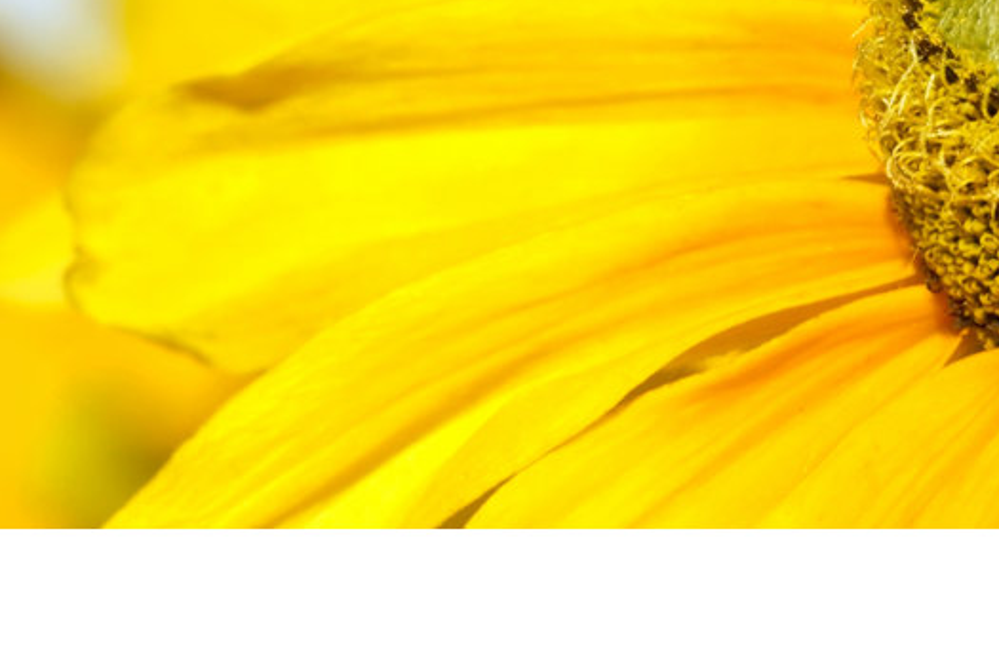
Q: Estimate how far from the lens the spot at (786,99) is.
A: approx. 12.3 centimetres
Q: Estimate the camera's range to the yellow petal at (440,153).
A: approx. 12.3 centimetres
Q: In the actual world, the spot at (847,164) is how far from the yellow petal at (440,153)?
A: approx. 1.3 centimetres
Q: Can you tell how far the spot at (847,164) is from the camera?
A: approx. 12.2 centimetres
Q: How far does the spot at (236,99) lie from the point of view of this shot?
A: approx. 12.3 centimetres
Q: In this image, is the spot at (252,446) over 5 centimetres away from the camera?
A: yes
